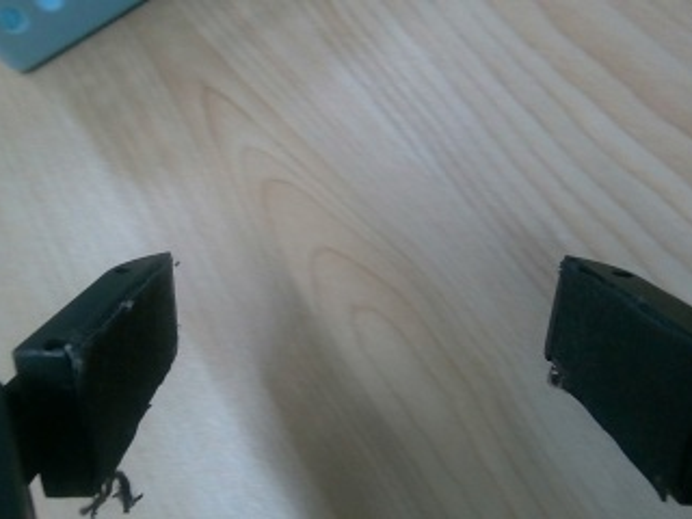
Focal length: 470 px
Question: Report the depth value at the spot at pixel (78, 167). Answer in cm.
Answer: 16.0 cm.

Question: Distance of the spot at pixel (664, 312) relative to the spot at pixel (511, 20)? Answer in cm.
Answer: 13.0 cm.

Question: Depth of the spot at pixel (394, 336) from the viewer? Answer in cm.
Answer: 13.7 cm.

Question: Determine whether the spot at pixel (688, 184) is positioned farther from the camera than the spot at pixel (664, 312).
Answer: Yes.

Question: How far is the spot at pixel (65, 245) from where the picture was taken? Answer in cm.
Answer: 15.2 cm.

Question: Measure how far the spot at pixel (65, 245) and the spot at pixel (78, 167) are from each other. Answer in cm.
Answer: 2.9 cm.

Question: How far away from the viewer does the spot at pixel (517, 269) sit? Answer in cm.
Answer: 14.1 cm.

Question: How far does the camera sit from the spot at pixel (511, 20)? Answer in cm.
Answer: 16.7 cm.

